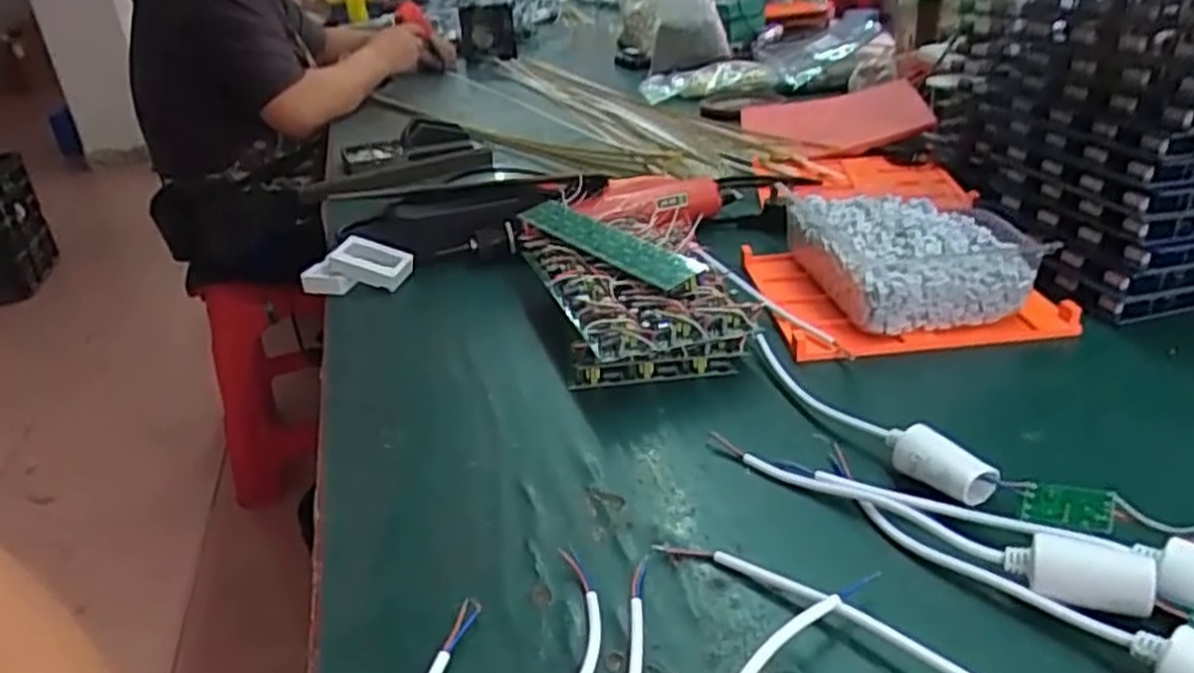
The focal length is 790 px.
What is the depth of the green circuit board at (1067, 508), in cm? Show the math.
Edge pixels: (1019, 502), (1114, 513)
Physical size ≈ 4.4 cm
Size in the image = √((1114 − 1019)² + (513 − 502)²) = 96 px
Depth = focal length × physical size ÷ size in the image = 790 × 4.4 ÷ 96 = 36.2 cm
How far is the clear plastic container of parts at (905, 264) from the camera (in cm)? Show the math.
Edge pixels: (787, 243), (1057, 245)
Physical size ≈ 20.0 cm
Size in the image = √((1057 − 787)² + (245 − 243)²) = 270 px
Depth = focal length × physical size ÷ size in the image = 790 × 20.0 ÷ 270 = 58.5 cm
